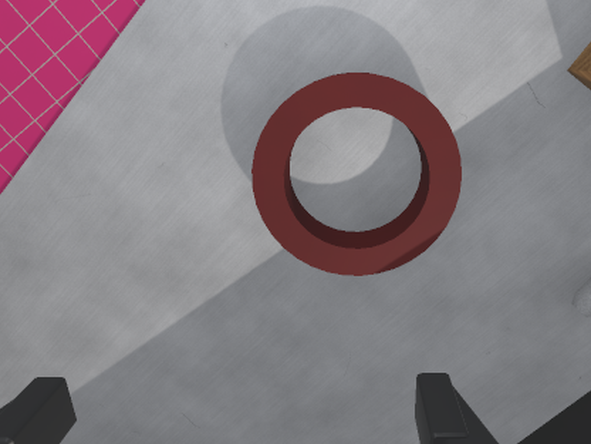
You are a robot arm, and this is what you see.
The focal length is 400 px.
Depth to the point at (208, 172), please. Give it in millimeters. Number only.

237

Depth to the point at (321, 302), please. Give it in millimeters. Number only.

260

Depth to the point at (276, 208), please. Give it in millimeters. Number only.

215

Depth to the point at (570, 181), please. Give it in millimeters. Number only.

213

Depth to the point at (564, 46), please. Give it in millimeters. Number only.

188

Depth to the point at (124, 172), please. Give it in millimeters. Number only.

243

